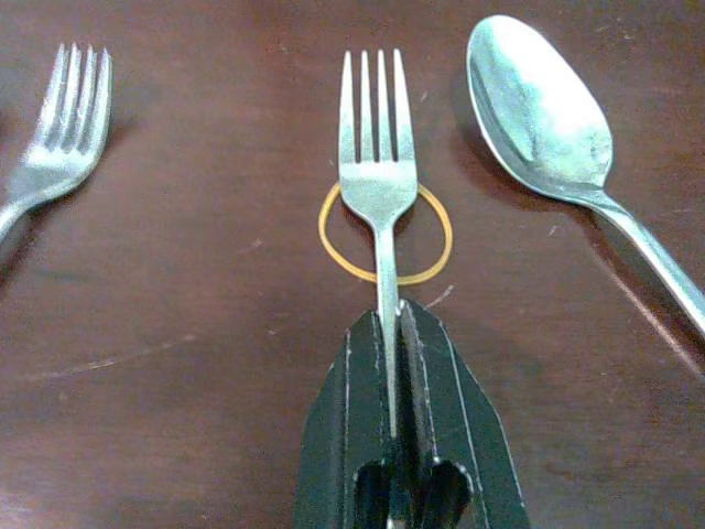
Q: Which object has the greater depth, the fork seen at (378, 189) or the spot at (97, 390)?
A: The fork seen at (378, 189)
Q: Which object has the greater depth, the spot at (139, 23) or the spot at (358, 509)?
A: The spot at (139, 23)
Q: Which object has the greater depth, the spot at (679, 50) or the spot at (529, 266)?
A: The spot at (679, 50)
